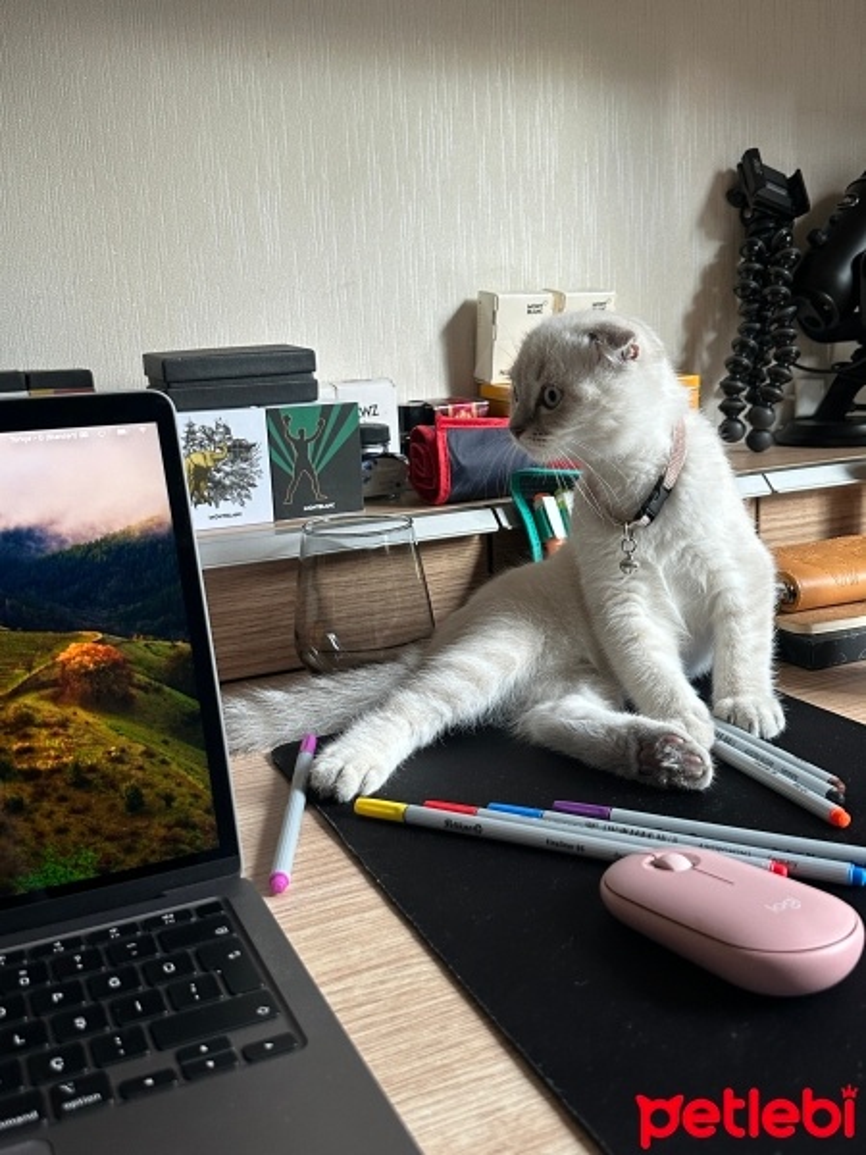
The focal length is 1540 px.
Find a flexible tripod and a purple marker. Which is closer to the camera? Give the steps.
Flexible tripod: at (761, 299), depth ≈ 141.9 cm
Purple marker: at (293, 819), depth ≈ 86.8 cm
Depths: 86.8 < 141.9
Closer to the camera: purple marker
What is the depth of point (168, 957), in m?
0.76
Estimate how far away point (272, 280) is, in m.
1.26
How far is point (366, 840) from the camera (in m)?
0.86
